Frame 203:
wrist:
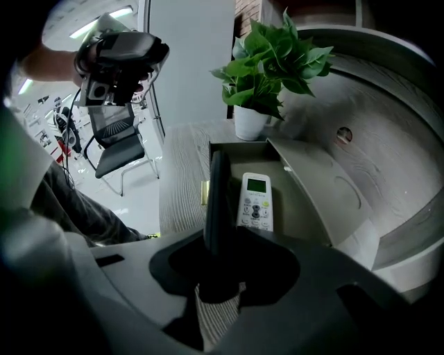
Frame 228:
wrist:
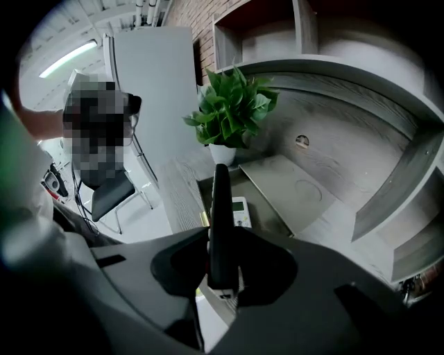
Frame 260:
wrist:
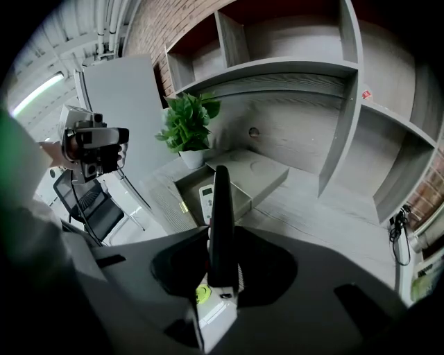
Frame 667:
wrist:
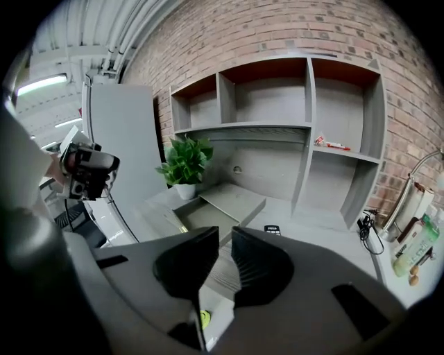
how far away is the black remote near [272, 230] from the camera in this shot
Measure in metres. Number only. 0.296
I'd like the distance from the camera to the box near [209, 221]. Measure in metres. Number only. 0.375
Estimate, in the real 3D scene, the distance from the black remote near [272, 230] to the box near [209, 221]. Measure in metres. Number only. 0.224
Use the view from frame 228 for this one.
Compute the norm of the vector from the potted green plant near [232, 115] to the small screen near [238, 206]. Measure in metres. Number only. 0.196
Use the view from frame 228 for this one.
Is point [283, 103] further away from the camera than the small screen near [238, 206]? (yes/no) Yes.
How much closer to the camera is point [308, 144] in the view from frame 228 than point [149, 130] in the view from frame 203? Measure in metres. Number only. 1.707
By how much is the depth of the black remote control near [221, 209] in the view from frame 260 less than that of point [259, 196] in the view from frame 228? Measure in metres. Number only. 0.172
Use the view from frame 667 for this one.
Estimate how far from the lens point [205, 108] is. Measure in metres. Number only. 0.519
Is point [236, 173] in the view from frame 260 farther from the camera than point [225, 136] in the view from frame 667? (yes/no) No.
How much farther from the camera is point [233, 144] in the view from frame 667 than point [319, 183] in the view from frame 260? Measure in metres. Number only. 0.236
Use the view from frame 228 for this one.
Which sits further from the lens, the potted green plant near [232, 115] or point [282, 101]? point [282, 101]
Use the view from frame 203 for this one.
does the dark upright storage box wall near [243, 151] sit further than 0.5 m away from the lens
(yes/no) No.
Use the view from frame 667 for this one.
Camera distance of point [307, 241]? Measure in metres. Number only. 0.252
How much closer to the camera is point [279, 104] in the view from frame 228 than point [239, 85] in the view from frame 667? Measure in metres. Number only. 0.073
